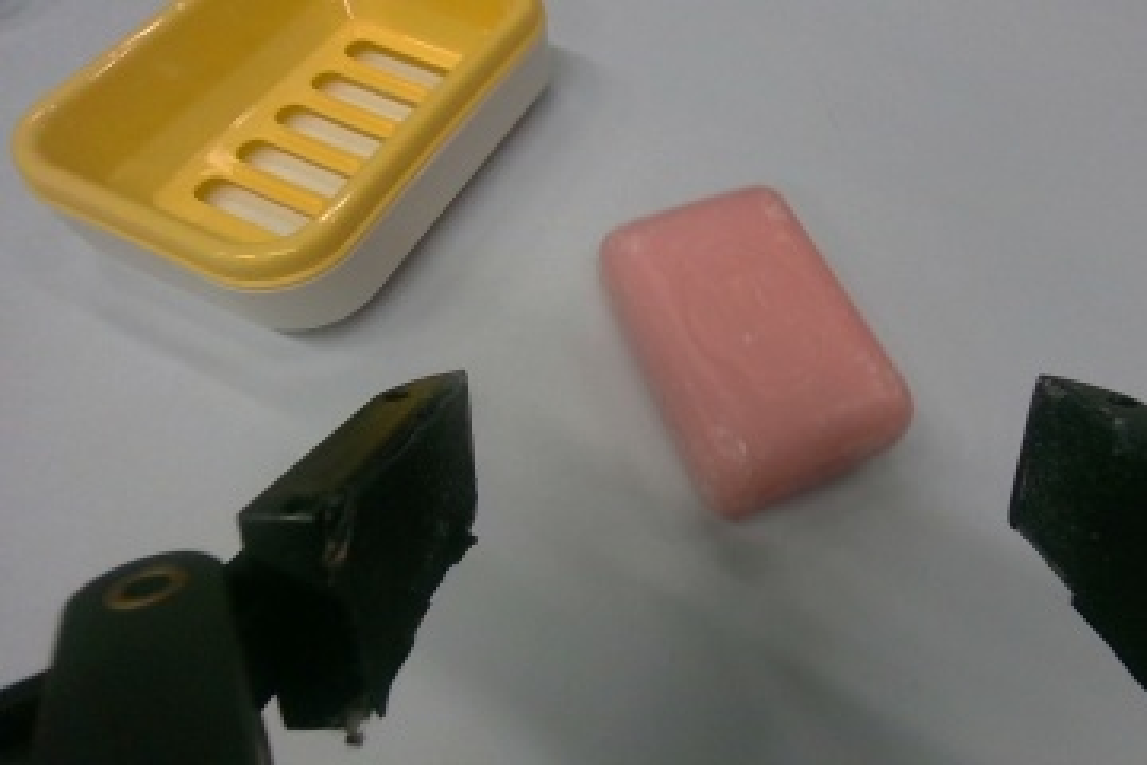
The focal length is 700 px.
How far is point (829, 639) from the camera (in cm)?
16.2
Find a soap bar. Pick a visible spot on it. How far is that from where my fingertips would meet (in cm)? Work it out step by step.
Where the fingertips would meet: at (729, 422), depth ≈ 11.2 cm
Soap bar: at (750, 349), depth ≈ 16.2 cm
Ahead = object depth - fingertip depth = 16.2 - 11.2 = 5.0 cm
Right of the fingertips ≈ 0.9 cm
Down from the fingertips ≈ -1.4 cm
Straight-line distance = sqrt(ahead^2 + right^2 + down^2) = sqrt(5.0^2 + 0.9^2 + (-1.4)^2) = 5.3 cm
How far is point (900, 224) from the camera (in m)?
0.22
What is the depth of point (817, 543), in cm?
17.2
